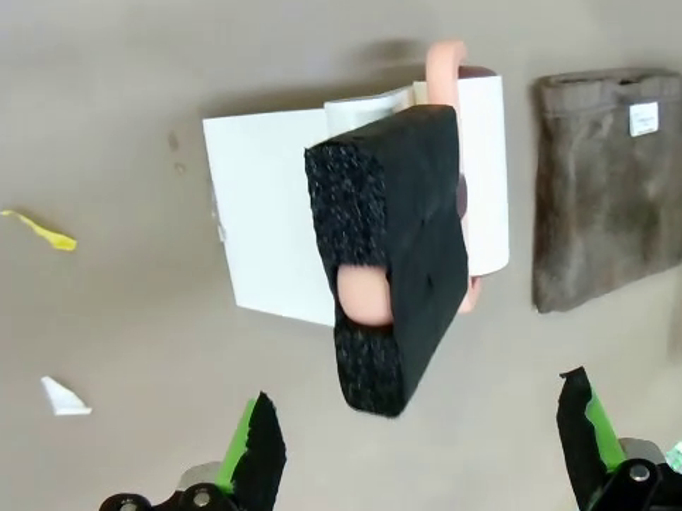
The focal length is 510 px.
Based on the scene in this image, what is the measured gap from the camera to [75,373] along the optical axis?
0.261 m

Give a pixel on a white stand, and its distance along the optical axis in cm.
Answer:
(276, 212), 23.4 cm

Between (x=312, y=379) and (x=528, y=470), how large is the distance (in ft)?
0.775

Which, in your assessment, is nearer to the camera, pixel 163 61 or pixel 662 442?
pixel 163 61

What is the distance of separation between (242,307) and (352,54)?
0.151m

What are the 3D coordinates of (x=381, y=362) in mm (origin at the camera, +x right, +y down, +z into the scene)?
(11, 29, 136)

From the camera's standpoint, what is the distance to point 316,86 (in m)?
0.260

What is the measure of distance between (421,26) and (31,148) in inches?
8.68

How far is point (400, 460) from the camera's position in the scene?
35.0 cm

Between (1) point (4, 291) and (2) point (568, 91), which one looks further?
(2) point (568, 91)

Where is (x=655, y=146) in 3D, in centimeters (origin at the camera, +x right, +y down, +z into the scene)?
(23.7, -8.4, 32.9)

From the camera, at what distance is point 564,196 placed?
307mm

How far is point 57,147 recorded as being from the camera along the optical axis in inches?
8.97

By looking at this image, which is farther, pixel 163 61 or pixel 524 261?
pixel 524 261

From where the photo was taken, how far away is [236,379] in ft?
0.960

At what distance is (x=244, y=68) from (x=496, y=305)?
223 mm

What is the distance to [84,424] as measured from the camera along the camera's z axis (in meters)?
0.270

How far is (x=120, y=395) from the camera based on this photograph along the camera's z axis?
273mm
